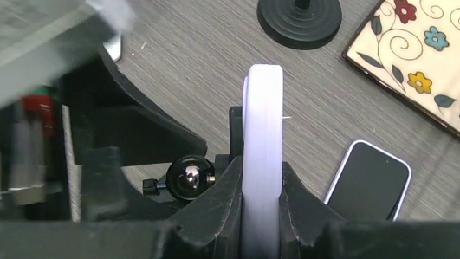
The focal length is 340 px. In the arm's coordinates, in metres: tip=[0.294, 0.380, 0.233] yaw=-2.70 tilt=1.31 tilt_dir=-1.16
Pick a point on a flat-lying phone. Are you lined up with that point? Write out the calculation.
Flat-lying phone: at (366, 192)
Going straight down, the gripper lands at: (260, 168)
Error right in the image ≈ 0.133 m
Error up in the image ≈ 0.043 m, ignoring height (the point only appears below the landing spot because of the viewpoint)
Image right, in the arm's axes = (cos(yaw), sin(yaw)) = (cos(-2.70), sin(-2.70)) = (-0.904, -0.427)
Image up, in the arm's axes = (-sin(yaw), cos(yaw)) = (0.427, -0.904)
Move = error right · image right + error up · image up = 0.133 · (-0.904, -0.427) + 0.043 · (0.427, -0.904) = (-0.102, -0.096) m
New position = tip + move = (0.294, 0.380) + (-0.102, -0.096) = (0.192, 0.284) m
Distance to move = √((-0.102)² + (-0.096)²) = 0.140 m
Lined up (within 0.02 m)? 0.140 ≥ 0.02, so no
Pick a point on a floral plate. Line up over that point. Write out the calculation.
Floral plate: at (432, 45)
Going straight down, the gripper lands at: (260, 168)
Error right in the image ≈ 0.244 m
Error up in the image ≈ 0.241 m
Image right, in the arm's axes = (cos(yaw), sin(yaw)) = (cos(-2.70), sin(-2.70)) = (-0.904, -0.427)
Image up, in the arm's axes = (-sin(yaw), cos(yaw)) = (0.427, -0.904)
Move = error right · image right + error up · image up = 0.244 · (-0.904, -0.427) + 0.241 · (0.427, -0.904) = (-0.118, -0.322) m
New position = tip + move = (0.294, 0.380) + (-0.118, -0.322) = (0.176, 0.058) m
Distance to move = √((-0.118)² + (-0.322)²) = 0.343 m
Lined up to begin with (within 0.02 m)? 0.343 ≥ 0.02, so no
